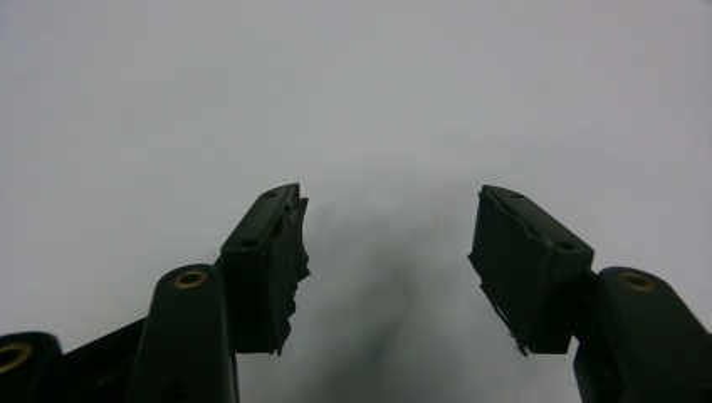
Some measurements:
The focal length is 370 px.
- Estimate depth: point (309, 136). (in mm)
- I'd say 168 mm.
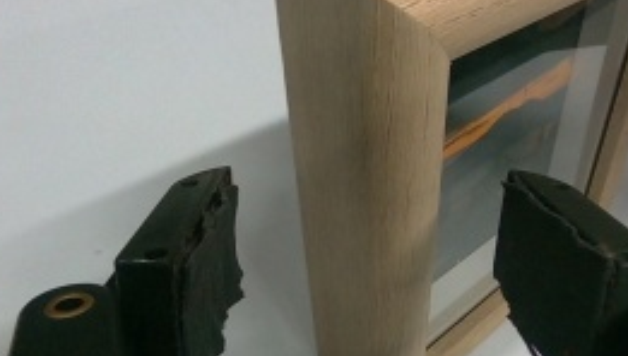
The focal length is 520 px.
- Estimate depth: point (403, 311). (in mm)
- I'd say 103 mm.
